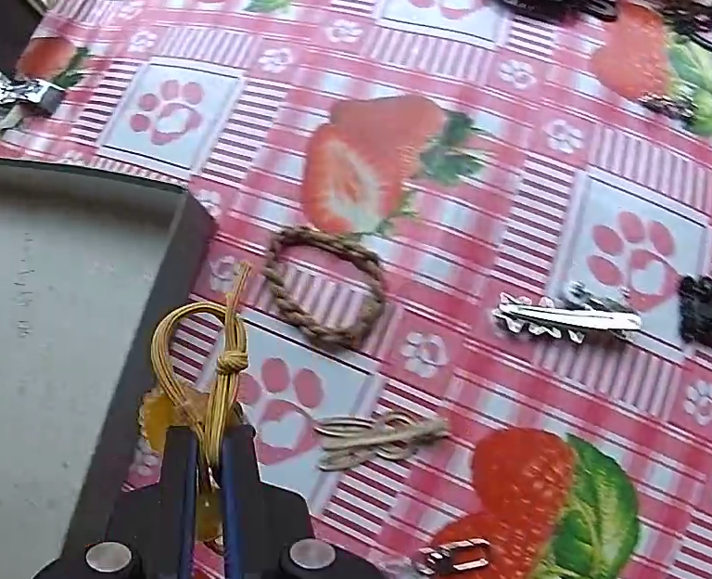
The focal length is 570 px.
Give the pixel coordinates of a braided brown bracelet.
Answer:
[324,286]

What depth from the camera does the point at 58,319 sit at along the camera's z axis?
0.862 feet

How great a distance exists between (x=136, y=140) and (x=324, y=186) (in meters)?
0.115

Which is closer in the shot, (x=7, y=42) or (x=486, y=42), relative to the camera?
(x=486, y=42)

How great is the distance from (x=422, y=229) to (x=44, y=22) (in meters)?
0.304

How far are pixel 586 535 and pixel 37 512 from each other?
0.830 feet

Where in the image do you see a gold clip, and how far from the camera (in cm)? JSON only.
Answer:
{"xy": [379, 433], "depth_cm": 23.0}

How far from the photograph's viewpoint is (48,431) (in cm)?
24.5

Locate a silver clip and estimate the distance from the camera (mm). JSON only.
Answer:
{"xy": [566, 317], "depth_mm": 229}

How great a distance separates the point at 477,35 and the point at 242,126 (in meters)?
0.138

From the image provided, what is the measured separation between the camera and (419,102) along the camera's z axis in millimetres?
276

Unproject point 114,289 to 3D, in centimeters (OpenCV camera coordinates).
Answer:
(-11.8, 0.0, 26.4)

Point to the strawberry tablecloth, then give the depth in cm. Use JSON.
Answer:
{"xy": [542, 112], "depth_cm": 26.5}

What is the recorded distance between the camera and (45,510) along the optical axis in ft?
0.763

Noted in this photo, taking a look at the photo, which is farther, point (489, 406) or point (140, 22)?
point (140, 22)

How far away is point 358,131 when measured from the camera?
27.7cm

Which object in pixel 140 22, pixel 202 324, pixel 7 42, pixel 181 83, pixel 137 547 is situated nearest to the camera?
pixel 137 547

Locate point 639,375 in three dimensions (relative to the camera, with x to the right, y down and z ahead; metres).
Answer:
(0.125, 0.035, 0.224)

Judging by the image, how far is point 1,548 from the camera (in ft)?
0.747

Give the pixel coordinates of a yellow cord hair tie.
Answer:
(209,354)

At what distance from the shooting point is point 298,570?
7.1 cm

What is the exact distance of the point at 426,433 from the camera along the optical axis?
0.736 feet
